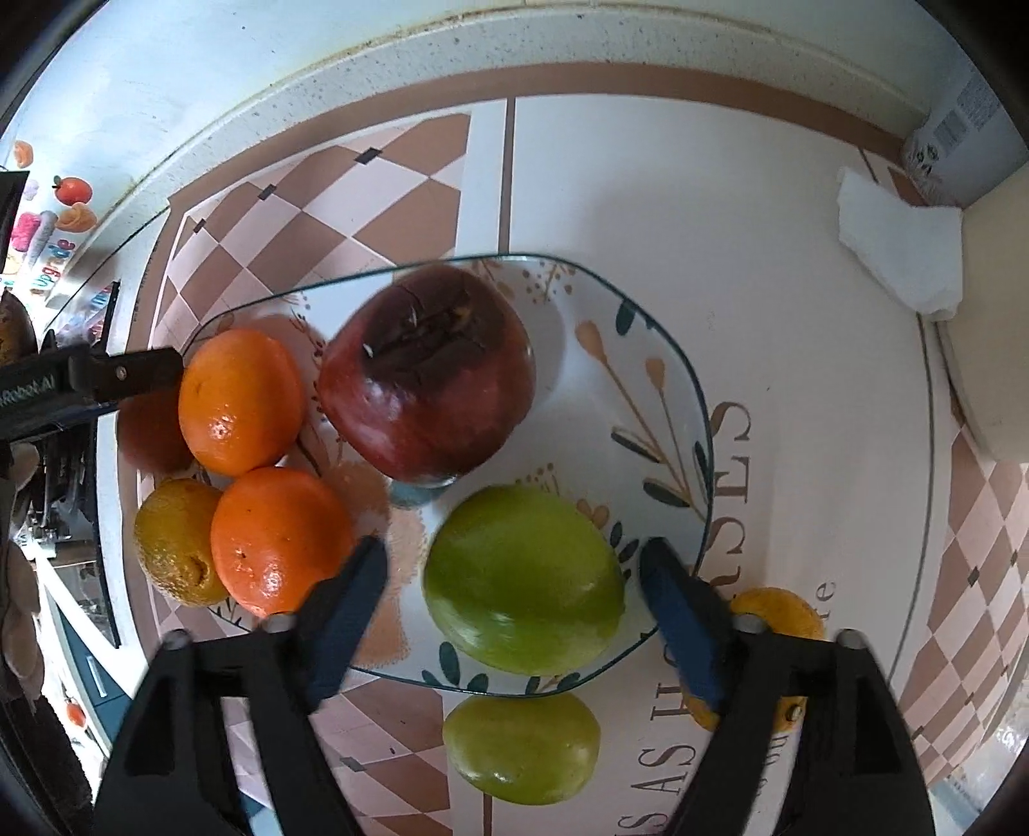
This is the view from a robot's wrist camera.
<question>Swinging the camera right or left would put the yellow fruit near (177, 538) closer to the centre of view. Which is it?</question>
<answer>Left</answer>
<question>If the yellow fruit near (177, 538) is going to bump into the dark red apple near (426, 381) by moving sideways, it has to move which way in the picture, left or right?</question>
<answer>Right</answer>
